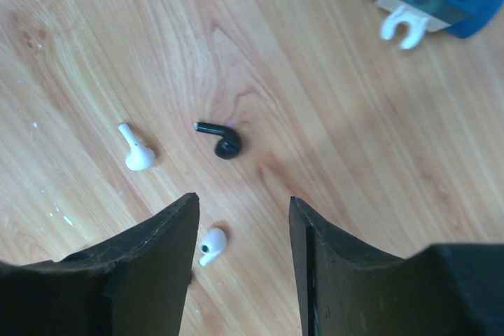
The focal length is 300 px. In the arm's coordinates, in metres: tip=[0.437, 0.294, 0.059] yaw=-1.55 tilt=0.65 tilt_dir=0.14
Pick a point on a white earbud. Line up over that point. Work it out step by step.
White earbud: pixel (213, 244)
Where the gripper would land: (251, 179)
Offset right in the picture ≈ -0.024 m
Offset up in the picture ≈ -0.040 m
Picture right, in the arm's axes = (cos(yaw), sin(yaw)) = (cos(-1.55), sin(-1.55)) = (0.021, -1.000)
Picture up, in the arm's axes = (-sin(yaw), cos(yaw)) = (1.000, 0.021)
Move = offset right × picture right + offset up × picture up = -0.024 × (0.021, -1.000) + (-0.040) × (1.000, 0.021) = (-0.041, 0.023) m
New position = tip + move = (0.437, 0.294) + (-0.041, 0.023) = (0.396, 0.317) m
Length of the move = √((-0.041)² + 0.023²) = 0.047 m
Already lined up (within 0.02 m)? 0.047 ≥ 0.02, so no
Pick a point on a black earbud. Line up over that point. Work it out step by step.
Black earbud: pixel (227, 150)
Where the gripper would land: (251, 179)
Offset right in the picture ≈ -0.014 m
Offset up in the picture ≈ 0.019 m
Picture right, in the arm's axes = (cos(yaw), sin(yaw)) = (cos(-1.55), sin(-1.55)) = (0.021, -1.000)
Picture up, in the arm's axes = (-sin(yaw), cos(yaw)) = (1.000, 0.021)
Move = offset right × picture right + offset up × picture up = -0.014 × (0.021, -1.000) + 0.019 × (1.000, 0.021) = (0.019, 0.014) m
New position = tip + move = (0.437, 0.294) + (0.019, 0.014) = (0.456, 0.308) m
Length of the move = √(0.019² + 0.014²) = 0.024 m
Already lined up (within 0.02 m)? 0.024 ≥ 0.02, so no
